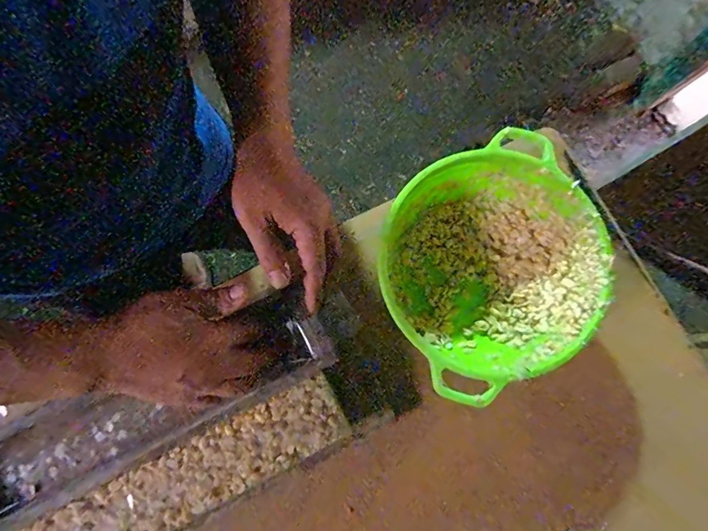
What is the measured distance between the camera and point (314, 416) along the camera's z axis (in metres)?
0.379

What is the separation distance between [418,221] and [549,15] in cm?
183.4

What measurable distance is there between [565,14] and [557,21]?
0.034 m

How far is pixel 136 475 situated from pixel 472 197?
43.5 cm

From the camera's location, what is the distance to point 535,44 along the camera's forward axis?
1879 mm

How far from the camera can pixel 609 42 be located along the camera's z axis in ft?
5.424

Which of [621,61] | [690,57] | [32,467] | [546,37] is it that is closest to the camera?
[32,467]

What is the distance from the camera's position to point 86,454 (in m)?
0.390

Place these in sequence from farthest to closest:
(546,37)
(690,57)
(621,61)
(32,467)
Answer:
(546,37)
(621,61)
(690,57)
(32,467)

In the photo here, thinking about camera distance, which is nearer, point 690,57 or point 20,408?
point 20,408

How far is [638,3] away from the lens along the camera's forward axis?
151.3cm

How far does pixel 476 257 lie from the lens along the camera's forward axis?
459 millimetres

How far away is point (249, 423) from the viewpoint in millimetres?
372

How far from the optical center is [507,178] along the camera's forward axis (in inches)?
16.49

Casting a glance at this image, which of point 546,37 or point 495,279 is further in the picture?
point 546,37

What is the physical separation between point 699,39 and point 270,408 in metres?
1.778

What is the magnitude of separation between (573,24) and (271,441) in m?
2.038

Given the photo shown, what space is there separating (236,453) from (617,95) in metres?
1.934

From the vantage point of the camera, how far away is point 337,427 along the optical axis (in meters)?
0.381

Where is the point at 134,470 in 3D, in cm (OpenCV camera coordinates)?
(-19.8, 18.5, 35.6)

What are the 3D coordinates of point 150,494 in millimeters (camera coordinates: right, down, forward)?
(-181, 205, 353)

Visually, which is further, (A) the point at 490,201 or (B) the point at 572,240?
(A) the point at 490,201

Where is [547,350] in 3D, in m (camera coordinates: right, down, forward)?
(0.178, 0.078, 0.382)
